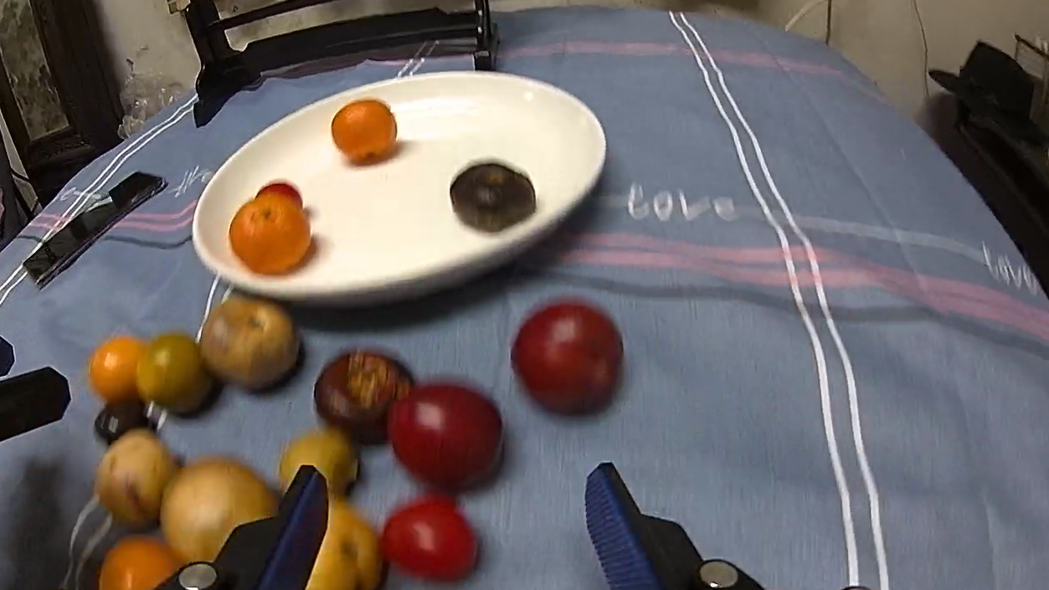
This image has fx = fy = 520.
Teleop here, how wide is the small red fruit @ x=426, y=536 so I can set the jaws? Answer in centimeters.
approximately 2.9 cm
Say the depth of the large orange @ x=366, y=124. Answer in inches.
approximately 12.0 in
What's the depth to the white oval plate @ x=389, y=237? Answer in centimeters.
approximately 27.8 cm
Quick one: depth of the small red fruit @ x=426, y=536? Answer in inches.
approximately 5.7 in
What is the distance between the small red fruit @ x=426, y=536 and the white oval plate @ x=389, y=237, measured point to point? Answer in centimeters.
approximately 17.8 cm
